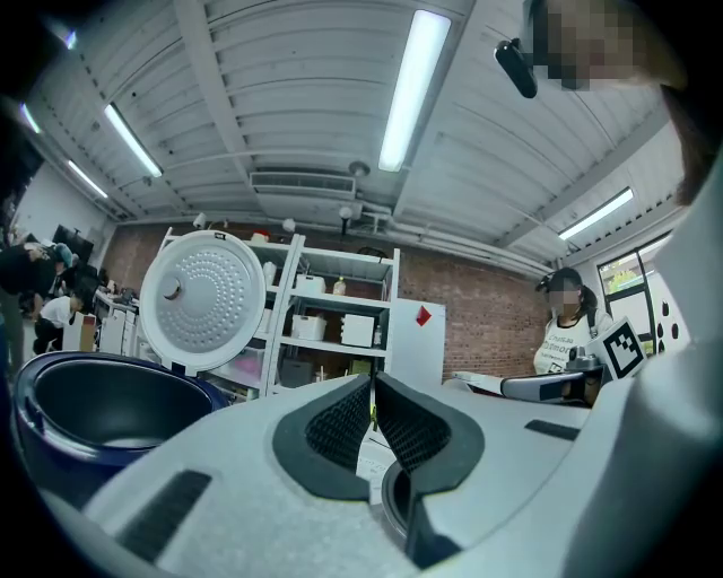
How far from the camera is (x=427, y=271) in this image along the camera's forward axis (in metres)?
2.267

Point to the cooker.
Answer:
[102, 408]

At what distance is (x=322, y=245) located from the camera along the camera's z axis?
2.155 meters

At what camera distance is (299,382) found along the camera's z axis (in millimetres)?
1187

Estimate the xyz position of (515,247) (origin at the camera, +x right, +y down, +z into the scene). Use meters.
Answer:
(2.568, -0.734, 2.411)

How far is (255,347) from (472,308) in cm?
263.7

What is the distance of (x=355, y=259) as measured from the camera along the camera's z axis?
1.513m

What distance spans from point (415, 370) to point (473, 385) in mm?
675

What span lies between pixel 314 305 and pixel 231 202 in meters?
2.283

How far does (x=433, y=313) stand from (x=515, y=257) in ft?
6.192

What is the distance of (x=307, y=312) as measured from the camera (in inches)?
74.10

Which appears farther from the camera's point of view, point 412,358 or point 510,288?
point 510,288

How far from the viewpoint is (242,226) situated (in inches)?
81.48

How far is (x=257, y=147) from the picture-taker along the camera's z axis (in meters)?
1.306

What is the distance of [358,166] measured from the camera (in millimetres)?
1226

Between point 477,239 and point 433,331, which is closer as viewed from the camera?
point 433,331

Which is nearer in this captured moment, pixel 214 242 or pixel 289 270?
pixel 214 242

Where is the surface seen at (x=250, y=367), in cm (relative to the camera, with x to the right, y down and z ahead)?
(-94.3, 61.9, 111.1)
